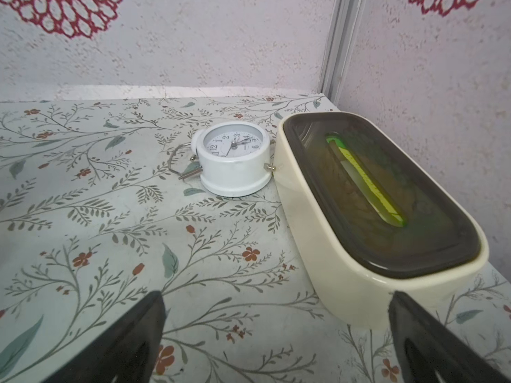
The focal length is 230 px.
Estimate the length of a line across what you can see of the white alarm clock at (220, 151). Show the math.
Physical size ≈ 8.5 cm
Opposite edges: (220, 123), (220, 195)
Apparent size = 195 - 123 = 72 px
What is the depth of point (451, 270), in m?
0.14
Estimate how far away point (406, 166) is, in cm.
21.5
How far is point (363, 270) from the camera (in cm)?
13.6
